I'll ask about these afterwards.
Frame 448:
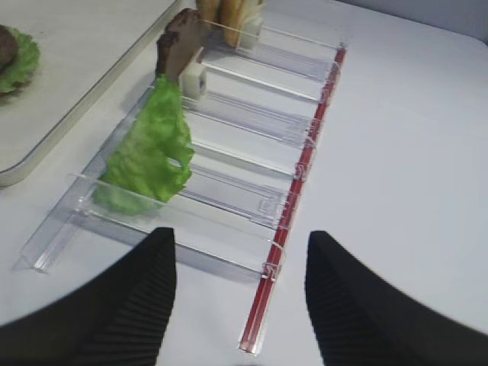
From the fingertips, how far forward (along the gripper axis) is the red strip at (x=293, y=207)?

Approximately 20.1 centimetres

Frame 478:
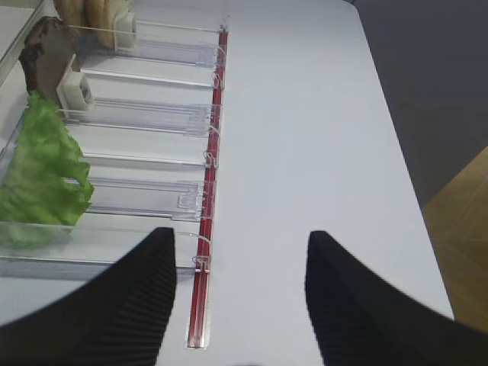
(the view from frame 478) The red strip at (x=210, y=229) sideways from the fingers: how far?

3.0 centimetres left

